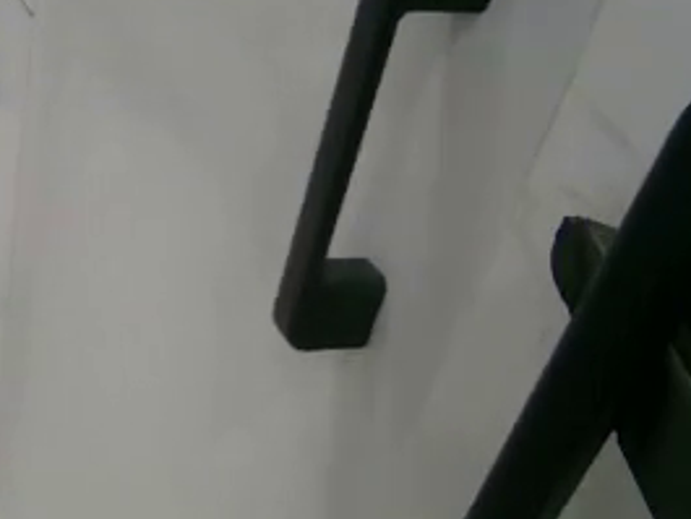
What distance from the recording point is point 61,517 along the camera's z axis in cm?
47.5

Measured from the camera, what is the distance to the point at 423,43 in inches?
7.72

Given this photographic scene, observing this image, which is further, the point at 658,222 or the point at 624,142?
the point at 624,142

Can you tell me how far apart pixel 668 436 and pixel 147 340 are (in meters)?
0.264

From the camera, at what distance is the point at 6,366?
23.33 inches

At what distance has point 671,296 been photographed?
0.346ft

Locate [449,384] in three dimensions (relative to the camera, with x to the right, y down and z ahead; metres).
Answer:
(0.021, 0.027, 0.194)

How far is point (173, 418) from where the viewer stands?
0.323 meters

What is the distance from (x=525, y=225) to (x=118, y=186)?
0.774 ft

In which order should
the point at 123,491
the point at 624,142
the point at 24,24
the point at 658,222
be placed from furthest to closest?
the point at 24,24
the point at 123,491
the point at 624,142
the point at 658,222

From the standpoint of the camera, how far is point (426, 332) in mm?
199

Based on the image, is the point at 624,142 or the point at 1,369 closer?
the point at 624,142

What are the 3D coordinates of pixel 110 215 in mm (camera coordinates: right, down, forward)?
(-106, -20, 375)

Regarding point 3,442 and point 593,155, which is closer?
point 593,155

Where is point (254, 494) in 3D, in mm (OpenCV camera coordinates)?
(-29, 74, 270)

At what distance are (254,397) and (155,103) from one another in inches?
5.10

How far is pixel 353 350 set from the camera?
0.731ft

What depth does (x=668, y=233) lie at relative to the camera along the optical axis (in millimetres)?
103

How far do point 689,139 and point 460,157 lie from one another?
0.088 metres

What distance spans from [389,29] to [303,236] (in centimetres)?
5.1

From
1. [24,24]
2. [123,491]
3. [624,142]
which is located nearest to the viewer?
[624,142]

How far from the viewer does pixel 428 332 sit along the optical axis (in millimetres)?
198

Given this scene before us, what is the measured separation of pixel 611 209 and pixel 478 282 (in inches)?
1.35
